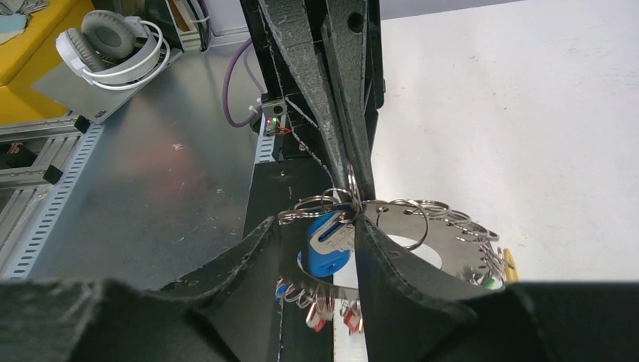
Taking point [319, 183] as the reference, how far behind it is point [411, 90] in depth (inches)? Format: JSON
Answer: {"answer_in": 3.1}
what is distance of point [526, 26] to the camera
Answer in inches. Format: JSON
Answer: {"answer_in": 23.8}
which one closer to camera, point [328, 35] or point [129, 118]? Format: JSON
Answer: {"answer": "point [328, 35]"}
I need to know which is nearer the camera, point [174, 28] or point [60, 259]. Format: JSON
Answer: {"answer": "point [60, 259]"}
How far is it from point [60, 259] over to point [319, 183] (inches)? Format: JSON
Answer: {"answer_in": 16.0}
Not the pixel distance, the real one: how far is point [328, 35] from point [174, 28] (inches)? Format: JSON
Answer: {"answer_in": 26.3}
